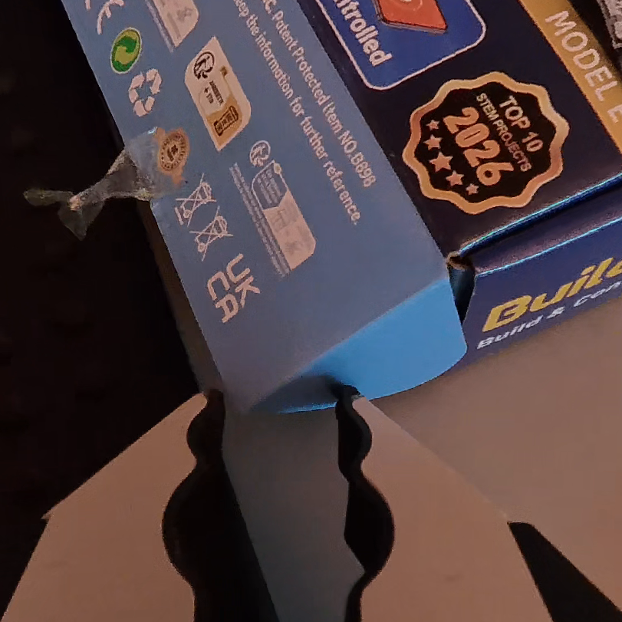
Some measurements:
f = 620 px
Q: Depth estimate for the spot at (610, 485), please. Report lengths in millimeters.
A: 161
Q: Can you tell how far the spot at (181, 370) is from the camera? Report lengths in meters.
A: 0.178
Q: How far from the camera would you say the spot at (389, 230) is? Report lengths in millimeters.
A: 131
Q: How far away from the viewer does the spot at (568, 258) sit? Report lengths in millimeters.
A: 136
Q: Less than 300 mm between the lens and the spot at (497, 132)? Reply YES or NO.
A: YES
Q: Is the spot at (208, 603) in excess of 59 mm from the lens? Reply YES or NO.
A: YES
